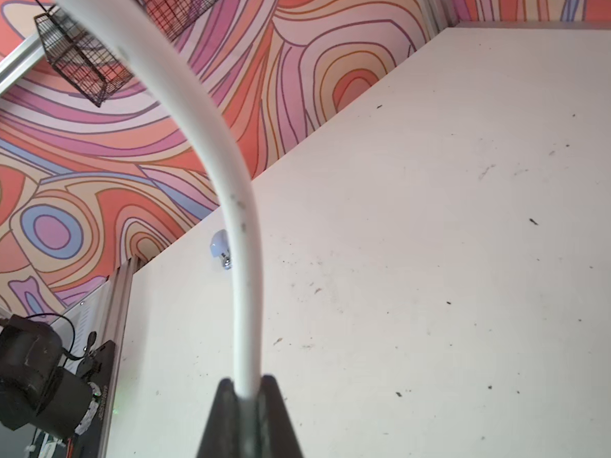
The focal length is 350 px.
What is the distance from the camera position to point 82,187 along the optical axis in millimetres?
576

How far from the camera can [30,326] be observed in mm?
363

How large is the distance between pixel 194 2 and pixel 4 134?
38.0 centimetres

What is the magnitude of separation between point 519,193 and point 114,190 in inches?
23.88

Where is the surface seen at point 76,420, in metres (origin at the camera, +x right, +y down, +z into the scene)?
(-0.279, 0.217, 0.395)

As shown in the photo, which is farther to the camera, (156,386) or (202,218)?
(202,218)

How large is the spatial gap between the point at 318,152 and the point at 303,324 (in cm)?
29.4

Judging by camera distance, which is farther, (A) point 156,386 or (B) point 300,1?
(B) point 300,1

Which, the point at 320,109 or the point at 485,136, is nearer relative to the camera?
the point at 485,136

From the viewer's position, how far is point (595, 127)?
34.9 centimetres

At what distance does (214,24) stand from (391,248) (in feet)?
1.457

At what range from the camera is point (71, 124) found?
20.63 inches

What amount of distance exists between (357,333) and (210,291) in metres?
0.228

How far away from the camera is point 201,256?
0.541 m

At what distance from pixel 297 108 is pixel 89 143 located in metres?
0.388

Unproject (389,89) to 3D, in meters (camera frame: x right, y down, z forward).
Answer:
(0.132, -0.214, 0.581)

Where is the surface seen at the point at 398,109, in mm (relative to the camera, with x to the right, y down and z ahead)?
(131, -166, 528)

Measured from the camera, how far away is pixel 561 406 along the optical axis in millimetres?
236

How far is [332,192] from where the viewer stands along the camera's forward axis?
0.479 m

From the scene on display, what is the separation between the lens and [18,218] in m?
0.559

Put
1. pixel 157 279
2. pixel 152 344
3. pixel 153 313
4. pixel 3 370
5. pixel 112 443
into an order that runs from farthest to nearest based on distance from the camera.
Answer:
pixel 157 279
pixel 153 313
pixel 152 344
pixel 112 443
pixel 3 370

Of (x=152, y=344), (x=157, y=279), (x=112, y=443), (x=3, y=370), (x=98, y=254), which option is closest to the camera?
(x=3, y=370)

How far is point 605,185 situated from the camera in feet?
1.021
